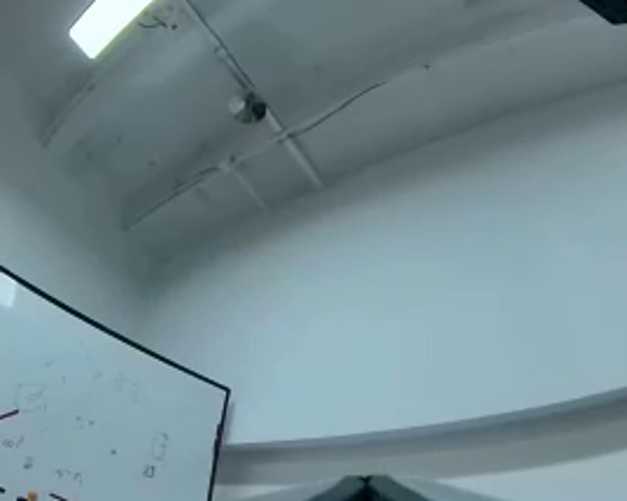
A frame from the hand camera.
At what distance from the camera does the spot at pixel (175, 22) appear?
171.2 centimeters.
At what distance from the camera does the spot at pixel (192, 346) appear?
191.0 centimeters.
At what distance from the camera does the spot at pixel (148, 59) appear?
186.5 centimeters.
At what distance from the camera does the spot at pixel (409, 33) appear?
172.3 centimeters.
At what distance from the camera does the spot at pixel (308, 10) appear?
173.3 centimeters.
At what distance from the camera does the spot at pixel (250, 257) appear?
215.9 centimeters.
